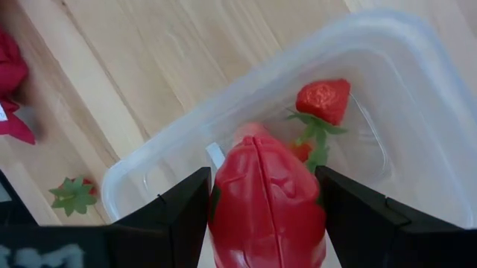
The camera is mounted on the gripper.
> Find the true width of the small strawberry seen at <321, 100>.
Options: 0.1 in | 0.3 in | 0.5 in | 1.1 in
1.1 in
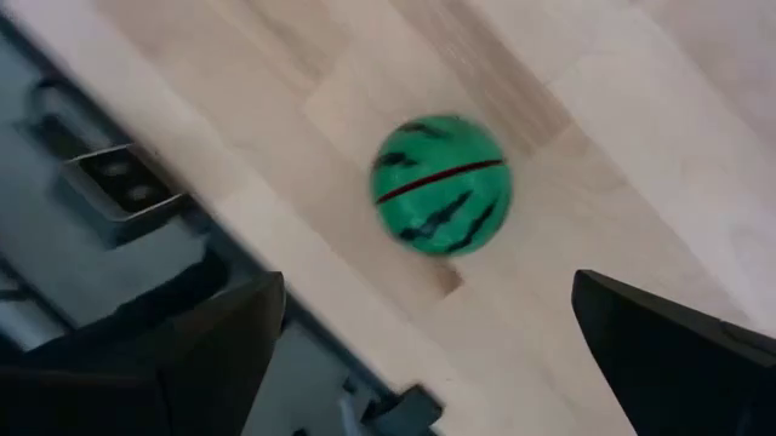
> Find the true width of the green watermelon ball seen at <441, 183>.
Options: 3.8 in | 2.2 in | 6.6 in | 1.3 in
2.2 in
